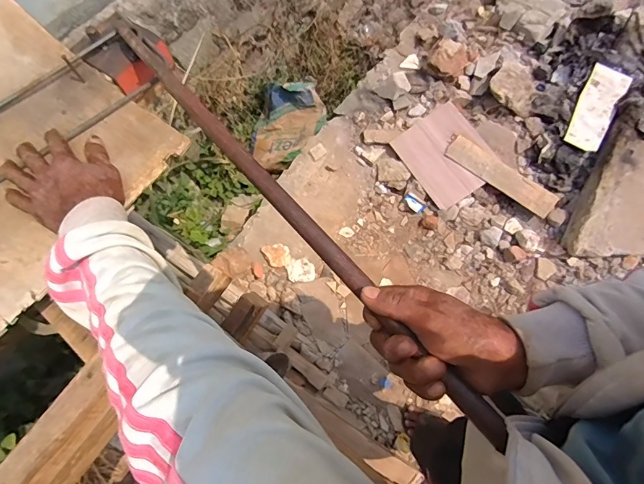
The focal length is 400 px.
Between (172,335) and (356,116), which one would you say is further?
(356,116)

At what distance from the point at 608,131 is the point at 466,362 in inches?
59.49

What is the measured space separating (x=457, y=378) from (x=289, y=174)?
1370 mm

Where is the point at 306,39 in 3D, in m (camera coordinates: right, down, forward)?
(-0.081, -1.081, 2.142)

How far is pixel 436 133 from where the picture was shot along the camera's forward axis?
60.50 inches

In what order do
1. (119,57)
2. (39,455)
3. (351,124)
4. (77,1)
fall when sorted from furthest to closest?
(351,124), (77,1), (119,57), (39,455)

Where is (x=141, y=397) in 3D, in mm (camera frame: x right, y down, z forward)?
(-116, 99, 256)

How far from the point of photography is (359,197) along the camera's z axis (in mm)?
1563

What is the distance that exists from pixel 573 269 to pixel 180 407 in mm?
1497

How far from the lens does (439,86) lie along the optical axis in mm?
1662

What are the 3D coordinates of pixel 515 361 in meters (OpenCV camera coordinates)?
(0.146, 0.091, 0.304)

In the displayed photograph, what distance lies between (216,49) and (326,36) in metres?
0.73

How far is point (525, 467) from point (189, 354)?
0.694 ft

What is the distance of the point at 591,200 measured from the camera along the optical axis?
138.0cm

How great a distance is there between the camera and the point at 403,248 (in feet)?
4.91

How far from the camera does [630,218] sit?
133.9 centimetres

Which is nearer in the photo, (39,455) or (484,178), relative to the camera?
(39,455)

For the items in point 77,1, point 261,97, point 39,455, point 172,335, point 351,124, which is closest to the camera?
point 172,335

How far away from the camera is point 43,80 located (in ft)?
1.76

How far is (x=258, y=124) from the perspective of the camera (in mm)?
2148

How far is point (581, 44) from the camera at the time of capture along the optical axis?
1560mm

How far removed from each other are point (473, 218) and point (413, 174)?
27.6cm

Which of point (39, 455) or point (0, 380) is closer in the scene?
point (39, 455)
